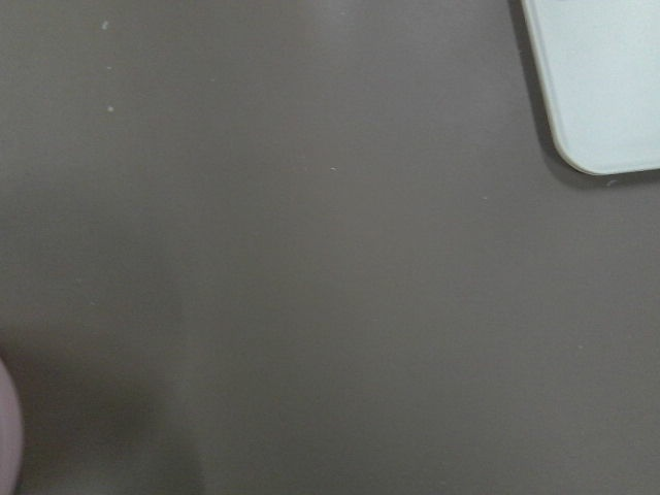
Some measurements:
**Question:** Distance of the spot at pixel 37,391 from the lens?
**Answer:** The estimated depth of the spot at pixel 37,391 from the camera is 33.3 centimeters.

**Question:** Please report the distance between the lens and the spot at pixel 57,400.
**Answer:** Relative to the camera, the spot at pixel 57,400 sits at a depth of 33.3 centimeters.

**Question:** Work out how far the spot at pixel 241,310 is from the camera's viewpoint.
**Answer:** Judging by eye, the spot at pixel 241,310 is 34.9 centimeters from the camera.

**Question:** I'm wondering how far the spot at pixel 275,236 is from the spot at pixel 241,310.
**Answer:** The distance of the spot at pixel 241,310 from the spot at pixel 275,236 is about 6.0 centimeters.

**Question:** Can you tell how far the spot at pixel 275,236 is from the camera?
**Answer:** From the lens, the spot at pixel 275,236 is about 35.9 centimeters away.

